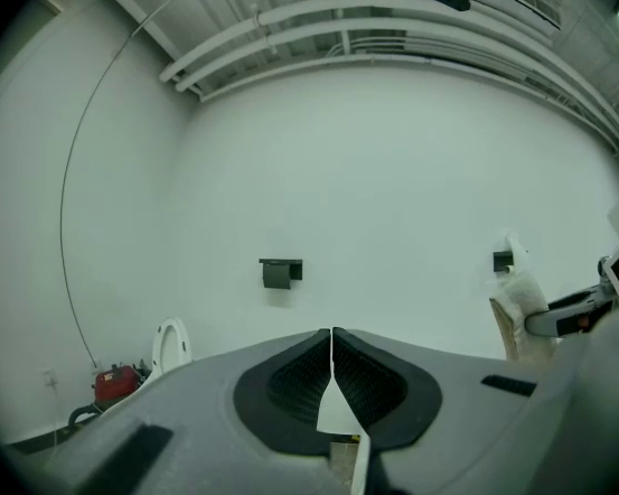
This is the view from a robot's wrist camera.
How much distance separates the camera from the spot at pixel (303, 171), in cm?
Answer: Looks like 84.6 centimetres.
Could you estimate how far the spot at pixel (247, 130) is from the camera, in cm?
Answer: I'd estimate 99.4 centimetres.
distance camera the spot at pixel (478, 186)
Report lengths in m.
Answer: Close to 0.603 metres.
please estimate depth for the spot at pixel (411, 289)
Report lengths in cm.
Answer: Maybe 66.2 centimetres.
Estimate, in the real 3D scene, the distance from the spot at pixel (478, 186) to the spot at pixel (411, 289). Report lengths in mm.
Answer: approx 663 millimetres
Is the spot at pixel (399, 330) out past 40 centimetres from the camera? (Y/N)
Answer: Y
